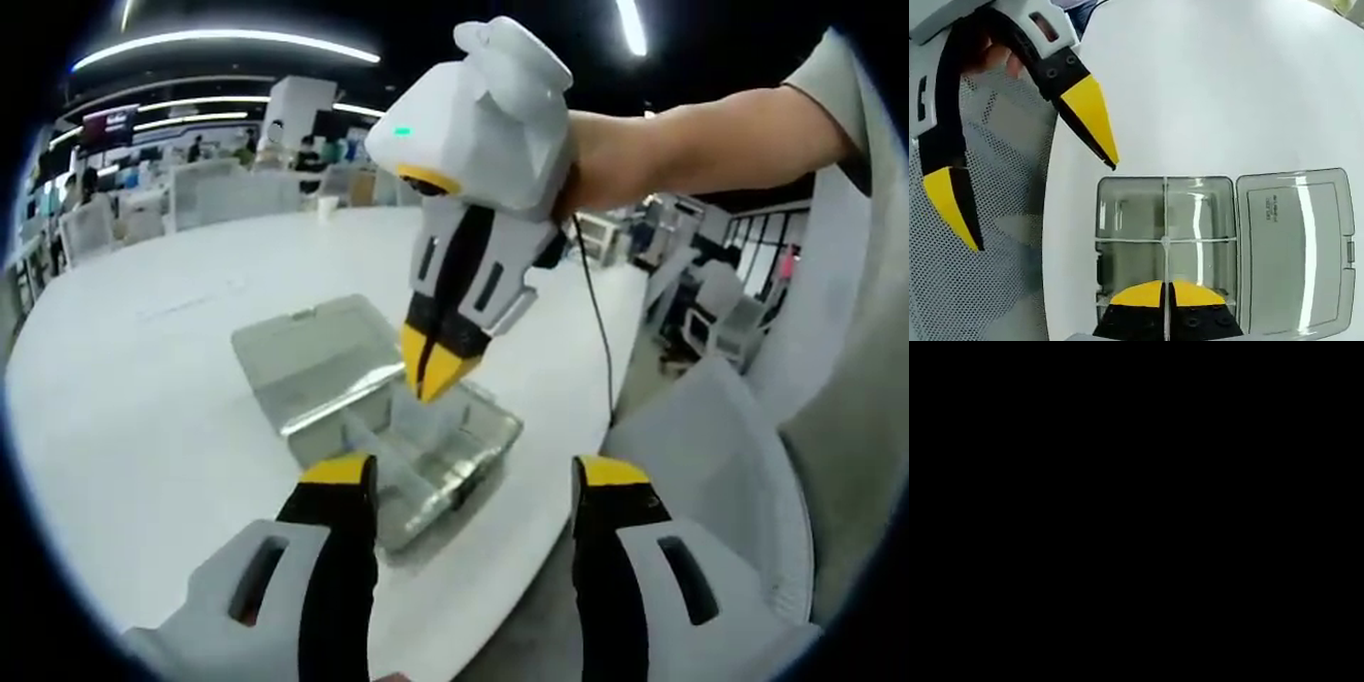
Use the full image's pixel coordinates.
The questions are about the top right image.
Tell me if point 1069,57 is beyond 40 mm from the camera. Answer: Yes
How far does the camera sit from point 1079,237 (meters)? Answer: 0.219 m
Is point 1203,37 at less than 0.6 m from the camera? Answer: Yes
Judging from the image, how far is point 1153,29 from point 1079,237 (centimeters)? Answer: 33.7 cm
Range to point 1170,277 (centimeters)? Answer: 19.4 cm
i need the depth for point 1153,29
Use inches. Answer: 12.4 in
